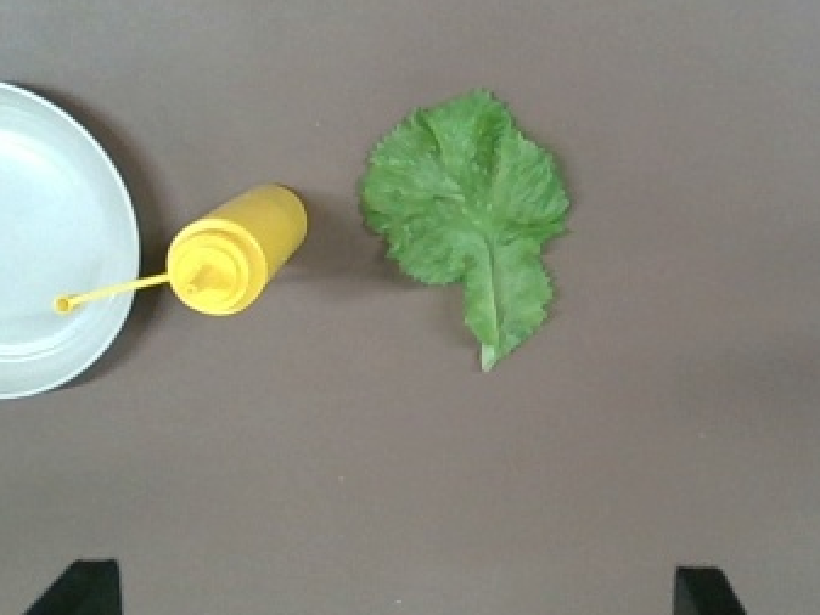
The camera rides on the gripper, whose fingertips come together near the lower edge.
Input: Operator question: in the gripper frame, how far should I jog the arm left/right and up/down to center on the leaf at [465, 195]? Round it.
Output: Right: 1cm, up: 4cm.
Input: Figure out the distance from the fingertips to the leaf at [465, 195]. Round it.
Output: 41cm.
